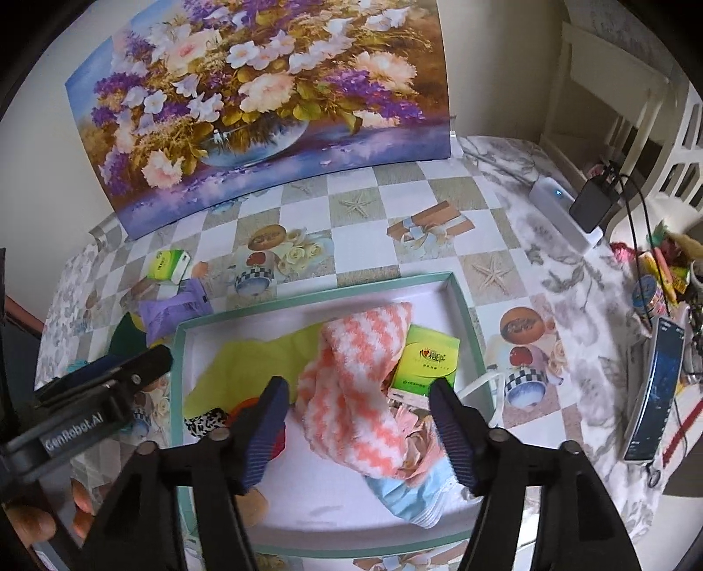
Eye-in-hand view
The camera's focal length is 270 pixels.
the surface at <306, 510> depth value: 18.8 centimeters
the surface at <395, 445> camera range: 15.1 centimeters
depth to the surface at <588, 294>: 23.3 centimeters
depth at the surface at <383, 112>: 29.0 centimeters
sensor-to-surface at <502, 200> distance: 30.0 centimeters
